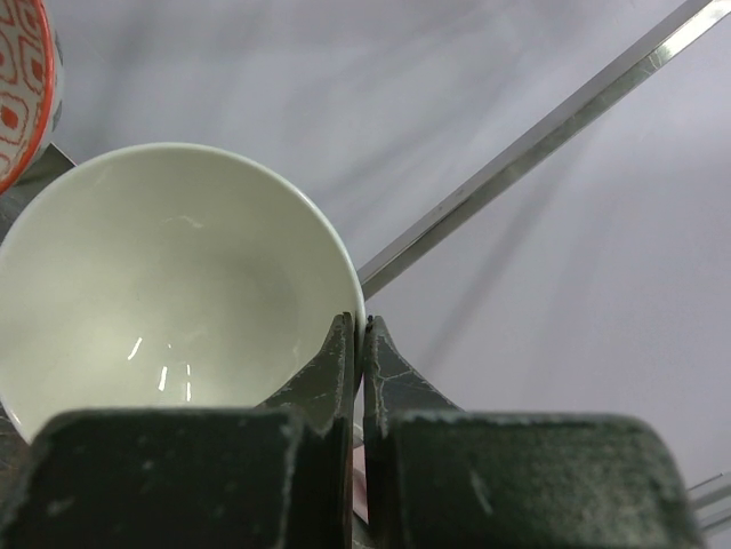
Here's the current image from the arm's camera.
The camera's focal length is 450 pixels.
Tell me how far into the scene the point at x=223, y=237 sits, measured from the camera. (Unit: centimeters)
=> 15.7
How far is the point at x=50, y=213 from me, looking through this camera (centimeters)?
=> 12.9
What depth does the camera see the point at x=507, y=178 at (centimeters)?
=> 20.4
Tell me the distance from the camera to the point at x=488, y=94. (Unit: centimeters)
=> 26.7
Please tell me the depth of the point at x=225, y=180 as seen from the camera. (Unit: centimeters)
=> 14.3
